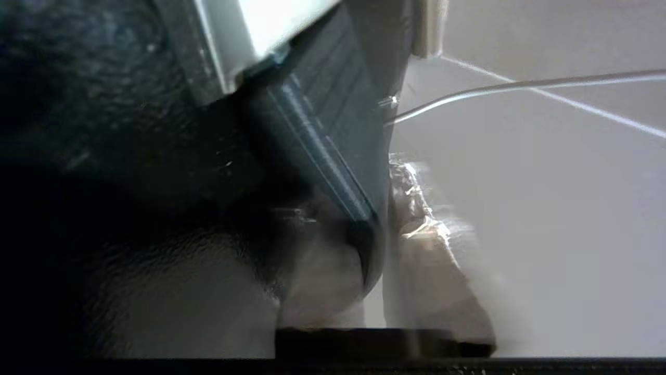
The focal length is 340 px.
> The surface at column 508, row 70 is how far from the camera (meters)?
Maybe 0.494 meters.
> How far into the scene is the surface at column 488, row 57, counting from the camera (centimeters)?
49.5 centimeters from the camera.
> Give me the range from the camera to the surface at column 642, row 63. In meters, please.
The depth is 0.372 meters.
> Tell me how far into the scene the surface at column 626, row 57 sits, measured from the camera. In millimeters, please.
It's about 377 millimeters away.
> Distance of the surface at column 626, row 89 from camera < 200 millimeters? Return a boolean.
false
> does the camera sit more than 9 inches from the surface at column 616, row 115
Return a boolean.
true
